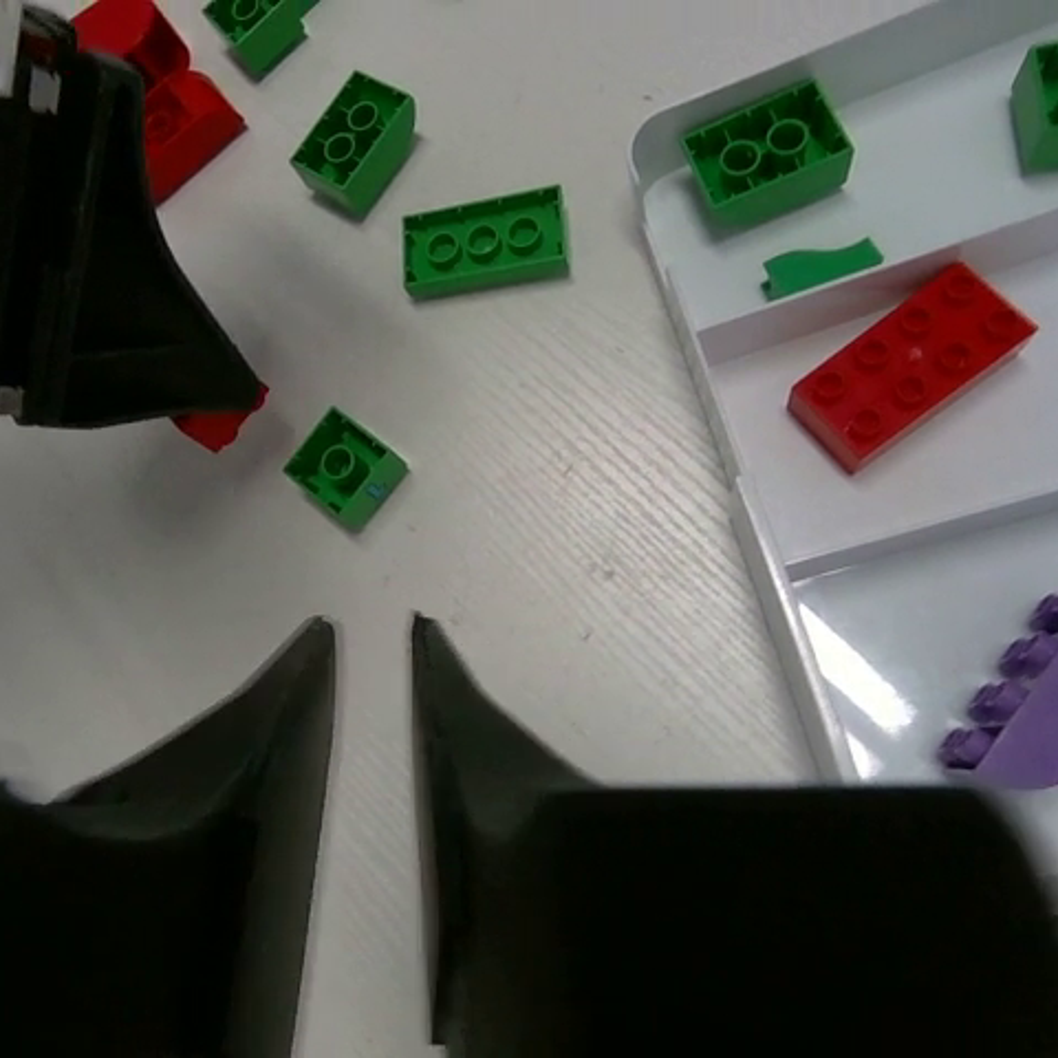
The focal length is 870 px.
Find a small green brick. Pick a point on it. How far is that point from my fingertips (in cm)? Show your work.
Where the fingertips would meet: pixel (373, 638), depth ~ 14.9 cm
Small green brick: pixel (344, 468), depth ~ 33.2 cm
Forward = object depth - fingertip depth = 33.2 - 14.9 = 18.3 cm
Right of the fingertips ~ -1.9 cm
Down from the fingertips ~ -4.5 cm
Distance = sqrt(forward**2 + right**2 + down**2) = sqrt(18.3**2 + (-1.9)**2 + (-4.5)**2) = 18.9 cm
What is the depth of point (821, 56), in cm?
28.3
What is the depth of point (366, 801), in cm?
31.2
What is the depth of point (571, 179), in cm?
33.8
